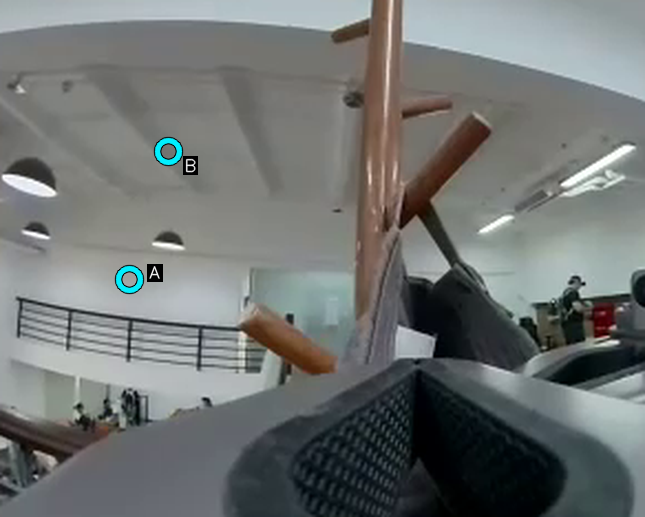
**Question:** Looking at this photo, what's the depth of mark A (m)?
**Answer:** 6.355

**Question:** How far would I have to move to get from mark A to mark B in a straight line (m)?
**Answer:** 2.979

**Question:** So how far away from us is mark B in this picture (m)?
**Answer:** 4.562

